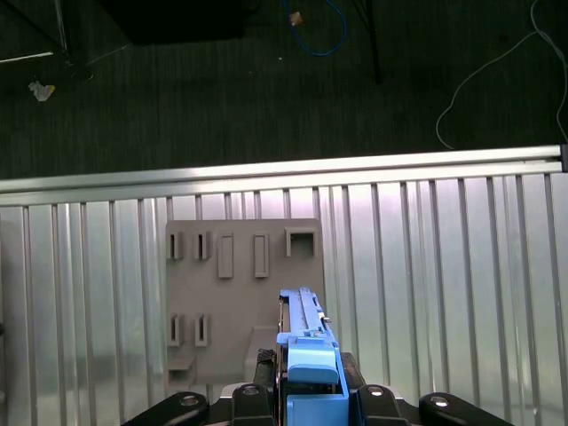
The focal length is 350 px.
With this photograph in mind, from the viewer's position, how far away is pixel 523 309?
1.560 ft

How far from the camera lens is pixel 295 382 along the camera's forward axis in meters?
0.119

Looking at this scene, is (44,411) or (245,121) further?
(245,121)

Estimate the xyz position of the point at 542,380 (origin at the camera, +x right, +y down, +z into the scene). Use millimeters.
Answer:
(352, 222, 474)

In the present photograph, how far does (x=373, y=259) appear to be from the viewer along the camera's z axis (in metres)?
0.474

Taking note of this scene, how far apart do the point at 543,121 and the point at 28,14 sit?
196.8cm

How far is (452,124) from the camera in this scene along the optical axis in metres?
1.297

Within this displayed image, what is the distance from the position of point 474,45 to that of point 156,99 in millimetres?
1209

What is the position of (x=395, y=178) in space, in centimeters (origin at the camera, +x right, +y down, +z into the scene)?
(15.1, -5.2, 47.5)

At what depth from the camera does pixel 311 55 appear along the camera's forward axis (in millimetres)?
1298

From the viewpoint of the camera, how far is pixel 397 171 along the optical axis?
0.476 m

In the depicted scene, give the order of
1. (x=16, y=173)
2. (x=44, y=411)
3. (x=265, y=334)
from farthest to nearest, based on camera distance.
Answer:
(x=16, y=173)
(x=44, y=411)
(x=265, y=334)

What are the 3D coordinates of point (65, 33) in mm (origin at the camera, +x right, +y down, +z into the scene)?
(-782, -657, 1238)

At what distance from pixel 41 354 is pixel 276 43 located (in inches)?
47.76

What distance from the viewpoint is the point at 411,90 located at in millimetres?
1298

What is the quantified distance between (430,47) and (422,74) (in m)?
0.109

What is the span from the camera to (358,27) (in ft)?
4.279

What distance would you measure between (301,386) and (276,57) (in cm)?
134.5

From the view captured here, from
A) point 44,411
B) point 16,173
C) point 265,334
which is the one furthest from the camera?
point 16,173

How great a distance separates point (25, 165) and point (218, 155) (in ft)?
2.353

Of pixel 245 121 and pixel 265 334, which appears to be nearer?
pixel 265 334

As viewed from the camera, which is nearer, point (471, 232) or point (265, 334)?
point (265, 334)

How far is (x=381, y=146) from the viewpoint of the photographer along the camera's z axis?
1.290 m
